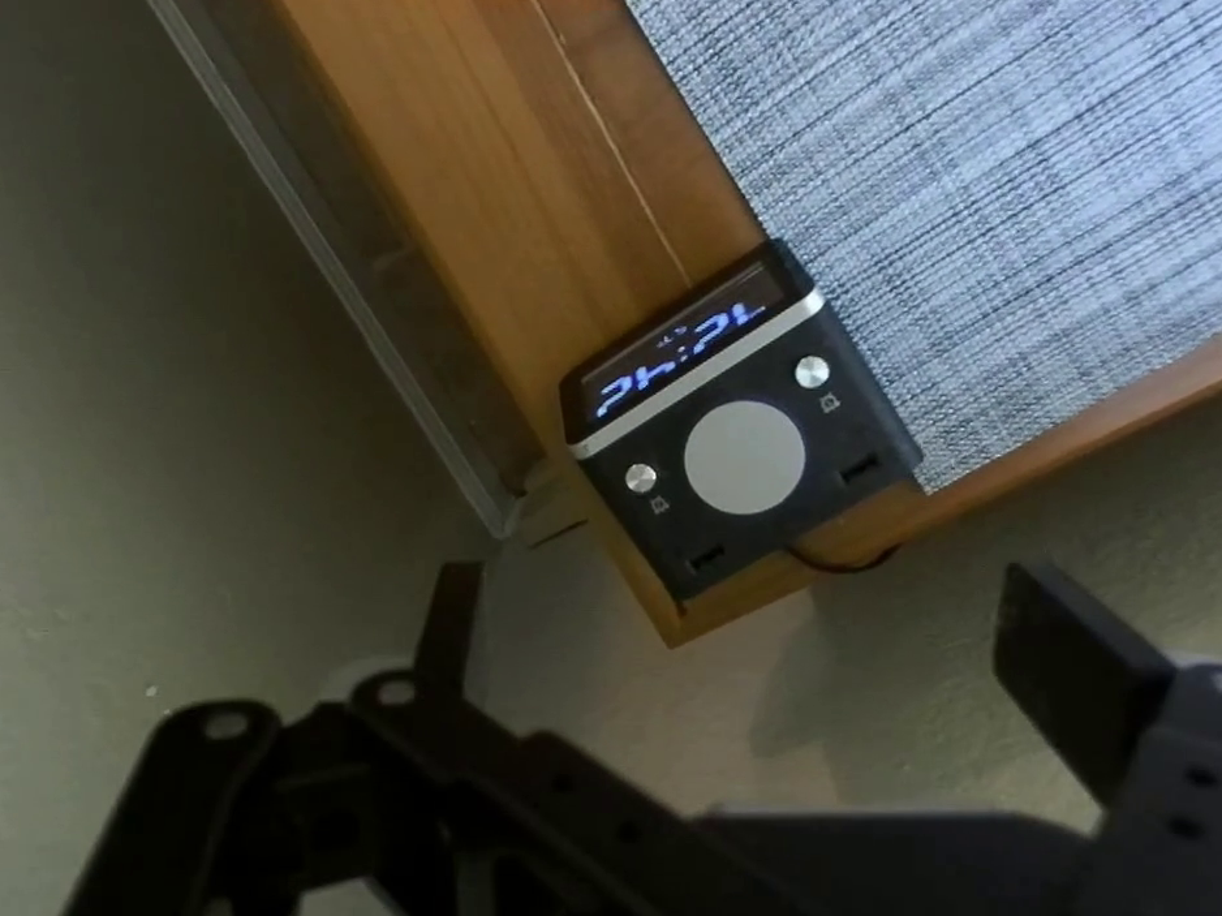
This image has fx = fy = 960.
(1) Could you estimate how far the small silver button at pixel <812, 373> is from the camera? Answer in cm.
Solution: 30.4 cm, roughly.
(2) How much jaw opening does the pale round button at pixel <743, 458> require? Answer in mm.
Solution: The pale round button at pixel <743, 458>: about 39 mm.
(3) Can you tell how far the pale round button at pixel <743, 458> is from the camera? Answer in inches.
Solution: The depth is 12.4 in.
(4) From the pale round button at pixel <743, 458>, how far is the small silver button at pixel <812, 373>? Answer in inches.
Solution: I'd say 1.4 in.
